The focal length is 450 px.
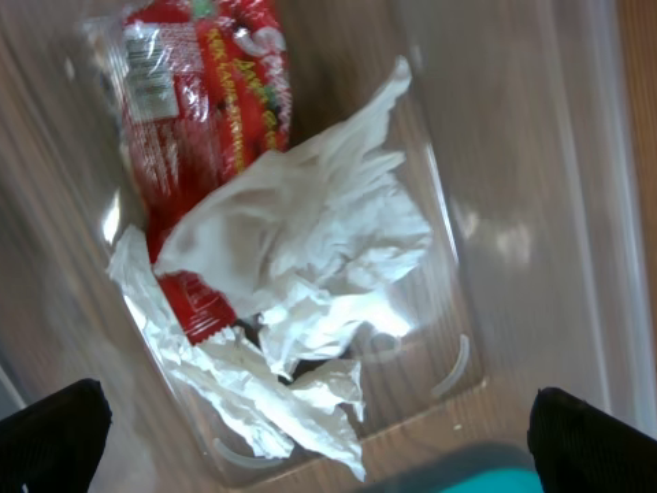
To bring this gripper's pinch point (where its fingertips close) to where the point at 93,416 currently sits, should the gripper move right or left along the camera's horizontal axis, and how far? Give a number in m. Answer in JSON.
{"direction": "left", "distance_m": 0.045}

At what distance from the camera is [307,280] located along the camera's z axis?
0.189 metres

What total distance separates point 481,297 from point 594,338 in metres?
0.084

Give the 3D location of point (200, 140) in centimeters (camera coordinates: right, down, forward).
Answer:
(-5.0, -4.1, 17.1)

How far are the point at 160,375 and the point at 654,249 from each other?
11.17 inches

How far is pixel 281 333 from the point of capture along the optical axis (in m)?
0.194

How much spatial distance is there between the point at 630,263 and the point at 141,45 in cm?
27.6

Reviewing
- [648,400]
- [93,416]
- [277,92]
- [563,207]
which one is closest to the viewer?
[93,416]

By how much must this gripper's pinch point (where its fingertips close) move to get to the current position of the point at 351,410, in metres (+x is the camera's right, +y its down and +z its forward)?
(0.015, 0.055, 0.148)

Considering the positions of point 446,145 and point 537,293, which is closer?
point 446,145

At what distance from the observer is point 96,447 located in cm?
9.0

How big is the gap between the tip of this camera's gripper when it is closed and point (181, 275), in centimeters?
10.1

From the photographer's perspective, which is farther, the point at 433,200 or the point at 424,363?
the point at 424,363

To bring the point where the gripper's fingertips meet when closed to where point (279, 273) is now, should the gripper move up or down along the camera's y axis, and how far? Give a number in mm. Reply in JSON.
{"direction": "up", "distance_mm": 23}

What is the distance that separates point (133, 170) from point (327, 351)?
11.5 centimetres

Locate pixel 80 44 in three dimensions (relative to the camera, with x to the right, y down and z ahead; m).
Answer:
(-0.100, -0.081, 0.176)

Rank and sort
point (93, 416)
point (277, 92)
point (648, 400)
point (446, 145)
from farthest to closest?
point (648, 400)
point (446, 145)
point (277, 92)
point (93, 416)

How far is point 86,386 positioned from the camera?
87 mm

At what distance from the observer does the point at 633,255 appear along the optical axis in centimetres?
25.8

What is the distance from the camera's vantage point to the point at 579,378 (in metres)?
0.272

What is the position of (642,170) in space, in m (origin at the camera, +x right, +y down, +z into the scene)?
(0.173, -0.042, 0.246)

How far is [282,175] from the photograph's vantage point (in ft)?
0.569

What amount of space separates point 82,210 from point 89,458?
0.132 metres

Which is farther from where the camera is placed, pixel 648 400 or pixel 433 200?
pixel 648 400

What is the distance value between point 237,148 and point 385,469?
0.201 m

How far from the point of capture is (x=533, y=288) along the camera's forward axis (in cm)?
24.9

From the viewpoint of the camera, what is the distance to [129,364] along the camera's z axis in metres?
0.212
